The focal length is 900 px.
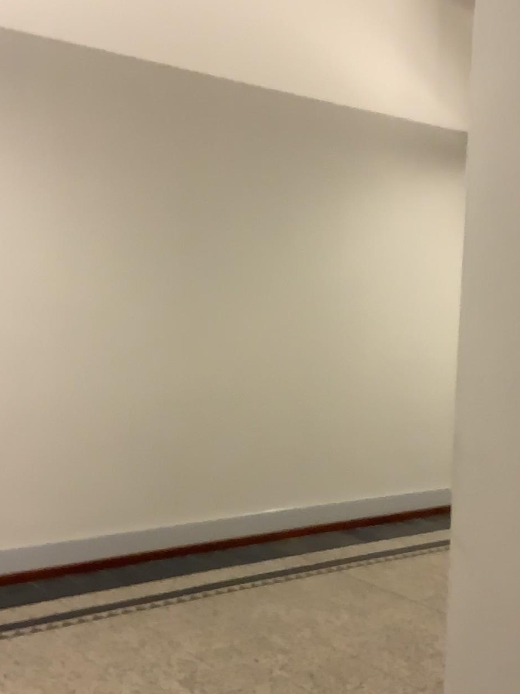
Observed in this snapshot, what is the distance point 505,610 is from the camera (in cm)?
181

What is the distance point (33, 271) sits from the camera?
16.2 feet

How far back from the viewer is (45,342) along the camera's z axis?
16.5ft

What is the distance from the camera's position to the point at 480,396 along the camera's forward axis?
1.88m

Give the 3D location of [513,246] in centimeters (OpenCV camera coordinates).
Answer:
(51, -20, 180)

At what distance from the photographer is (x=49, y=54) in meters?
4.98

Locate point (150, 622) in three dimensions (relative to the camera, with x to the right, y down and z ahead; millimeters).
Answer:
(-521, 1310, 4325)

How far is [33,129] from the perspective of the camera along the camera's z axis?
16.2ft

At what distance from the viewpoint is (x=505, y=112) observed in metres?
1.81

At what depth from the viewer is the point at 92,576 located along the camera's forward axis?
499cm

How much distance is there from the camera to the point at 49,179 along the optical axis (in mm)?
5005
